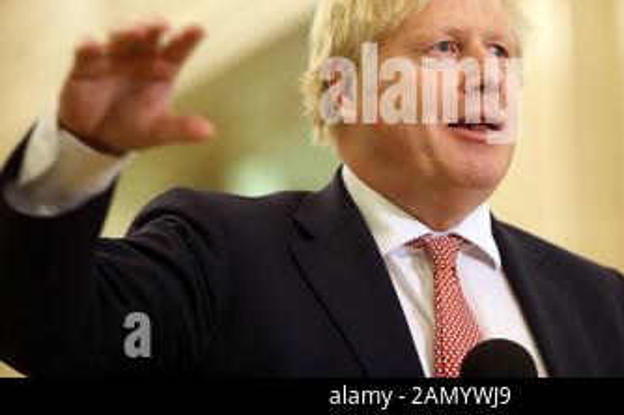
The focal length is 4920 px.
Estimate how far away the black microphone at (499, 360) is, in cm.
388.5
